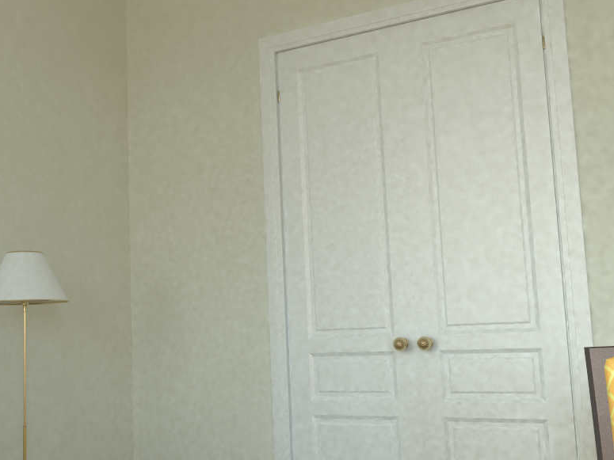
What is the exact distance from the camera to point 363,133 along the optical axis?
376 centimetres

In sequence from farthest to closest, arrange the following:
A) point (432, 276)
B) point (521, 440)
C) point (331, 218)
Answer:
1. point (331, 218)
2. point (432, 276)
3. point (521, 440)

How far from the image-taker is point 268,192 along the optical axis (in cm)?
393

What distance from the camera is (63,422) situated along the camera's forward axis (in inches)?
144

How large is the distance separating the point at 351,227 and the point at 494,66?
1072 millimetres

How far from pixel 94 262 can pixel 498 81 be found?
94.5 inches

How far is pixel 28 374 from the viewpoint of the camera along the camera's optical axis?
3.48m

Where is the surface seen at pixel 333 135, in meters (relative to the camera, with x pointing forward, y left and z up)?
(3.84, -0.14, 0.51)

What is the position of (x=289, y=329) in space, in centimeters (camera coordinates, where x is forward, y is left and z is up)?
(382, 10, -54)

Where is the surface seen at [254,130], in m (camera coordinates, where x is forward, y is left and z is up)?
(4.03, 0.30, 0.57)

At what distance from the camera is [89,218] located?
4008 millimetres

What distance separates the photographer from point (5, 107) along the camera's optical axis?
353 centimetres

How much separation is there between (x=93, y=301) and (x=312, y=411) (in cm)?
139

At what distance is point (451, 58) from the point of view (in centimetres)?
361

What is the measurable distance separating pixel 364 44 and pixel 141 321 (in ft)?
6.79

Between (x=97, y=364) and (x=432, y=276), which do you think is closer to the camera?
(x=432, y=276)

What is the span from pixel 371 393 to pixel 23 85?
242 centimetres

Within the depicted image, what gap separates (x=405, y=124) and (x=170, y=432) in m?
2.20

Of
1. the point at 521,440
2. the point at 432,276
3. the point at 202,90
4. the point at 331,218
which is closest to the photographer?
the point at 521,440

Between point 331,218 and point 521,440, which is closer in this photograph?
point 521,440

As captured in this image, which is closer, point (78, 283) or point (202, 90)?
point (78, 283)

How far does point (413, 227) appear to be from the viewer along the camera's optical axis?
3588 millimetres

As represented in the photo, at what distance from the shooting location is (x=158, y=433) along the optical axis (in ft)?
13.4
